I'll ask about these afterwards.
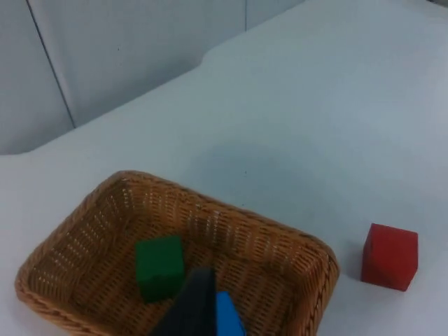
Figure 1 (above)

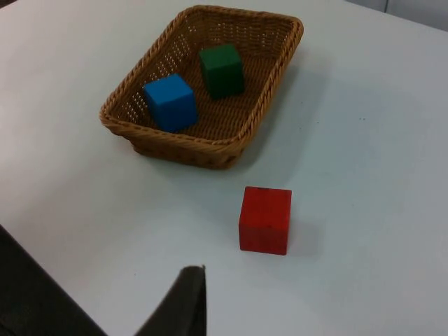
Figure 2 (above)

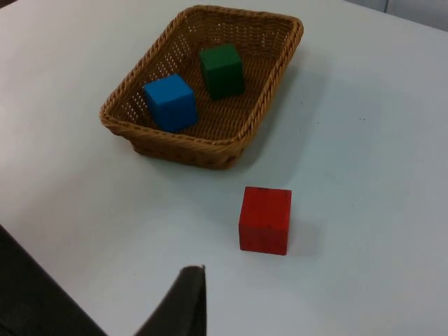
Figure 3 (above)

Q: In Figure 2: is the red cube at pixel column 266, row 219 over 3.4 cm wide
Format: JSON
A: {"answer": true}
